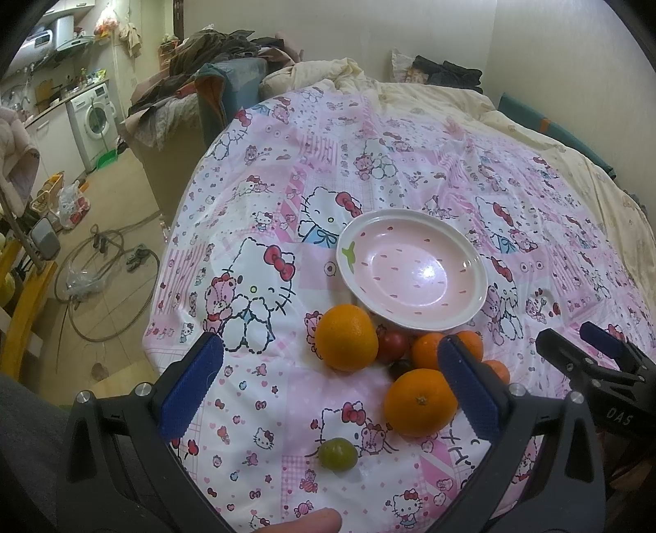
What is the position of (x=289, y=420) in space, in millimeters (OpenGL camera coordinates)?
(-33, -131, -179)

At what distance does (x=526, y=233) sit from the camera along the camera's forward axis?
372mm

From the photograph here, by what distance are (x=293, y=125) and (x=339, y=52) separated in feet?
3.724

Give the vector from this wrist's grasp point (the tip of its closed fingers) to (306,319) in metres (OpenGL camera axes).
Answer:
(-0.023, -0.021, -0.120)

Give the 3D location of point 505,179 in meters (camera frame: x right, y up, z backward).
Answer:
(0.443, 0.210, -0.498)

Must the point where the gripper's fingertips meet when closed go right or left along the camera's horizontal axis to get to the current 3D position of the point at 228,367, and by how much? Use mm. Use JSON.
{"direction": "left", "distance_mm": 89}

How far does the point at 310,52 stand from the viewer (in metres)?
1.040

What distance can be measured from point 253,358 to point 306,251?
14.4 cm

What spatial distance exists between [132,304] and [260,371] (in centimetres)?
88.3

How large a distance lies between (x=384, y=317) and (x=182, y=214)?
0.329m

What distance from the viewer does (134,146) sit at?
1.928 ft

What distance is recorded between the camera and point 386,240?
0.351m

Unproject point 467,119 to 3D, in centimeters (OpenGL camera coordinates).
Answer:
(66.5, 69.6, -94.5)

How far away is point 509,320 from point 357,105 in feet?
2.095

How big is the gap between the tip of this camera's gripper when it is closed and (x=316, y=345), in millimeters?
96

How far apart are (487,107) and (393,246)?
1.271m

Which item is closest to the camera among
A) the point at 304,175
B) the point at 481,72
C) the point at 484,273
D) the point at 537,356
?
the point at 537,356

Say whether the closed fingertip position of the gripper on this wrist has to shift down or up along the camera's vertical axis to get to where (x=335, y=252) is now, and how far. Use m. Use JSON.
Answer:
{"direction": "up", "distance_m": 0.048}

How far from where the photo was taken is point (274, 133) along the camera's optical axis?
0.461 metres

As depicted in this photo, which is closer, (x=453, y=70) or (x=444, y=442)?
(x=444, y=442)

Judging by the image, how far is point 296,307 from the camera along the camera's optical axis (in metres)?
0.256

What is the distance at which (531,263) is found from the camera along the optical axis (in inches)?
12.91

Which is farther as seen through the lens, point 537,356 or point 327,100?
point 327,100

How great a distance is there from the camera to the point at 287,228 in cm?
32.0

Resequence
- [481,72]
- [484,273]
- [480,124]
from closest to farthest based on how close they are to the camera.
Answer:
[484,273] < [480,124] < [481,72]

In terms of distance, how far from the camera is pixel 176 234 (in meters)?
0.330

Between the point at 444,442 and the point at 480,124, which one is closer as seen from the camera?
the point at 444,442
